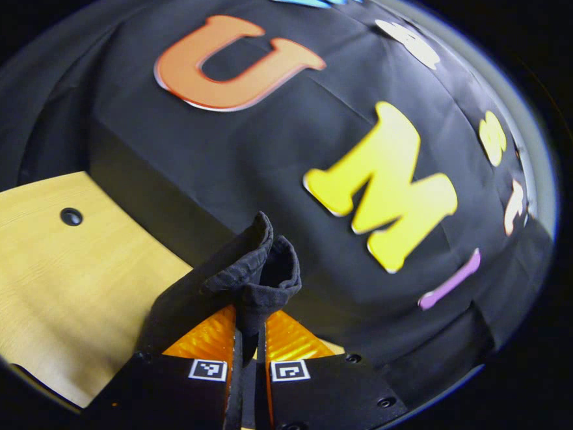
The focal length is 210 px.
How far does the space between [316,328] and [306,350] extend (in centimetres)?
56.1

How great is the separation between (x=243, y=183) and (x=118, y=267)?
33.3 cm

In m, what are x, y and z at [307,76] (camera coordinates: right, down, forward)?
(0.057, -0.320, 0.336)

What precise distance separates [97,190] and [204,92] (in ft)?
1.32

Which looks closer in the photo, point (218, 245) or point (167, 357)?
point (167, 357)

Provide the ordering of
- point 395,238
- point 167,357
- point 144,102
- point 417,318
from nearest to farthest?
point 167,357
point 144,102
point 395,238
point 417,318

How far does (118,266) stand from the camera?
31.8cm

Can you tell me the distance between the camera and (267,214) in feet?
1.34

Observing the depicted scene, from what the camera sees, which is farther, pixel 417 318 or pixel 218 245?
pixel 417 318

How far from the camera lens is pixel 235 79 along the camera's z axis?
0.32m

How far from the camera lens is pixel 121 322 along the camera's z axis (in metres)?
0.23

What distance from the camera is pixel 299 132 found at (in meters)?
0.37

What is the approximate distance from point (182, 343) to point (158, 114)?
1.443 ft

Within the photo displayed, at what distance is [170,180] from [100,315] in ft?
1.08

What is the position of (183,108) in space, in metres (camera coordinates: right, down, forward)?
(-0.193, -0.241, 0.323)

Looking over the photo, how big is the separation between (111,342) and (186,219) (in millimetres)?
322

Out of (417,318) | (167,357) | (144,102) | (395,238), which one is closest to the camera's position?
(167,357)

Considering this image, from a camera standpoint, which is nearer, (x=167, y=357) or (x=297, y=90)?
(x=167, y=357)

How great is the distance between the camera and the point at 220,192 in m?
0.38

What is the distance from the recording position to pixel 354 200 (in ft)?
1.35

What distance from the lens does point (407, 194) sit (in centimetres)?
40.8

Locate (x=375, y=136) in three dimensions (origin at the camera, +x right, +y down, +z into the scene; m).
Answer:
(0.188, -0.181, 0.373)

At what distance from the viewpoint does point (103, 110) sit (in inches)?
11.12
